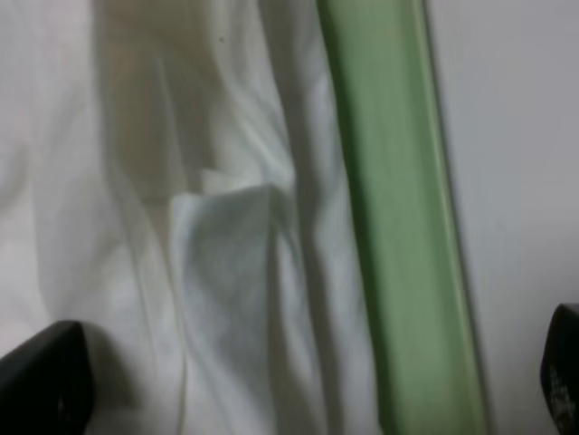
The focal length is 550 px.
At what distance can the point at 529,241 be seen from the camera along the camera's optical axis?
0.568 feet

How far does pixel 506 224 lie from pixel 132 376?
120mm

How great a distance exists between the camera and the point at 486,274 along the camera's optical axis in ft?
0.565

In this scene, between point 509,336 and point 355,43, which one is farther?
point 355,43

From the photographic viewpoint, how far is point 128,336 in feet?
0.377

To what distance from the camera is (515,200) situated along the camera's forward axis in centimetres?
17.4

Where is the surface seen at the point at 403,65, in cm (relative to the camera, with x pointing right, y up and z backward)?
(3.3, 4.8, -17.0)

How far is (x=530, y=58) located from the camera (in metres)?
0.176

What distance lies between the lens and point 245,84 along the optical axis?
0.162 m

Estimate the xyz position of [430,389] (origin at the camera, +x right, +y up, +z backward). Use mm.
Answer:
(41, -50, -165)

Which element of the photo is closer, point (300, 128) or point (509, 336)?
point (509, 336)

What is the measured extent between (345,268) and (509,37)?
9.1cm

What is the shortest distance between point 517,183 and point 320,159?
0.063m

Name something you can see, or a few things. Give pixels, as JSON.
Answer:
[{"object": "white short sleeve", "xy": [182, 227]}]

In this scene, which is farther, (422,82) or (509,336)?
(422,82)

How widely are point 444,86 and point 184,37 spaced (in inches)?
3.21

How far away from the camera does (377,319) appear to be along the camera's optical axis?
0.548 feet

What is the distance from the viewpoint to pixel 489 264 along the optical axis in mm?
173
